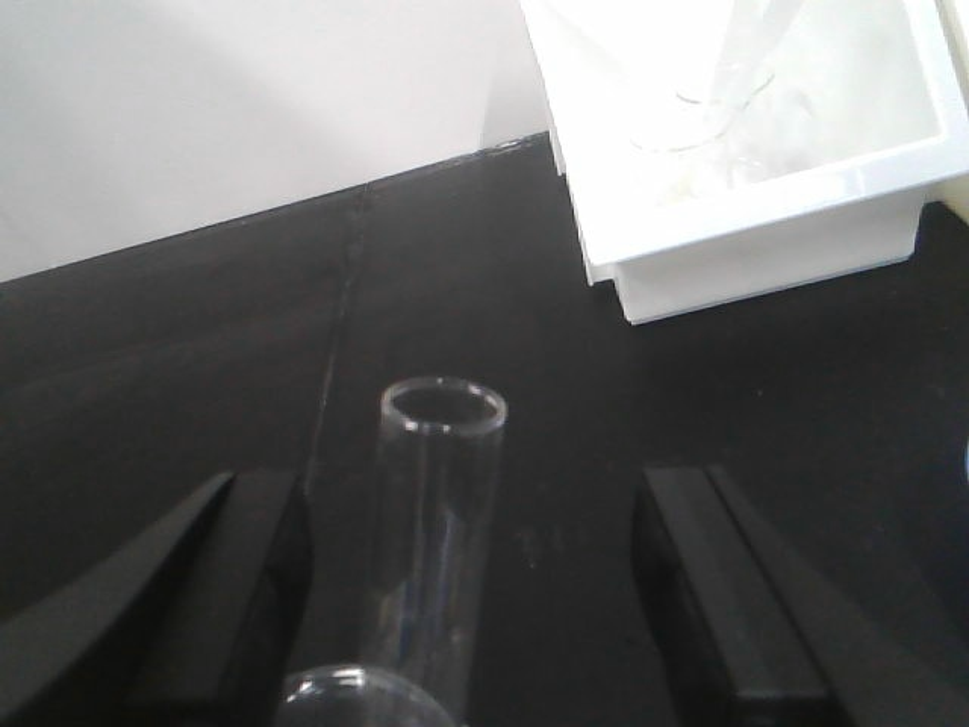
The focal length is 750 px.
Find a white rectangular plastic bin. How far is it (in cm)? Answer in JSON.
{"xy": [759, 226], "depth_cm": 30.6}
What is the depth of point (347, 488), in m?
0.330
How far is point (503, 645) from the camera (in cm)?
25.0
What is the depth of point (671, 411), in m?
0.311
